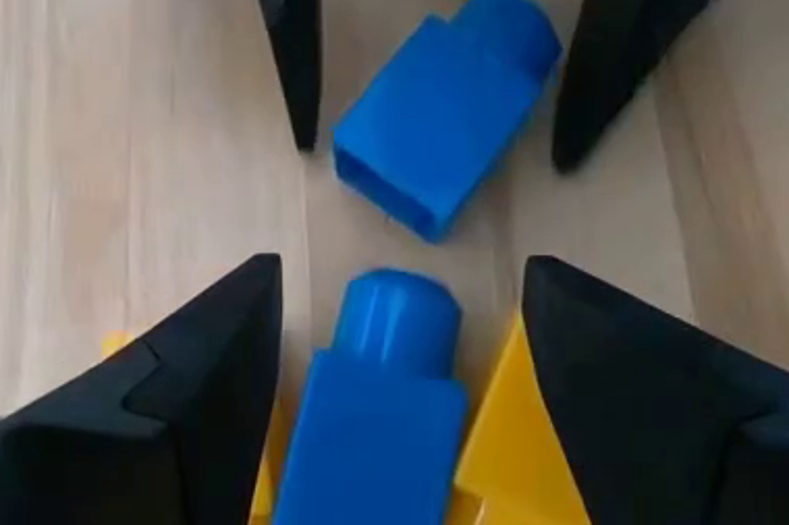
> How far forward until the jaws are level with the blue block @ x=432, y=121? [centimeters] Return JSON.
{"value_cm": 4.5}
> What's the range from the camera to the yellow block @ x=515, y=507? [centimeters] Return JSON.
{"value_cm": 12.5}
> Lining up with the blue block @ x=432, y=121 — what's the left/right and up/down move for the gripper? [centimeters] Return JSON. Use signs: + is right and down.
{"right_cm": 1.0, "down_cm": -1.7}
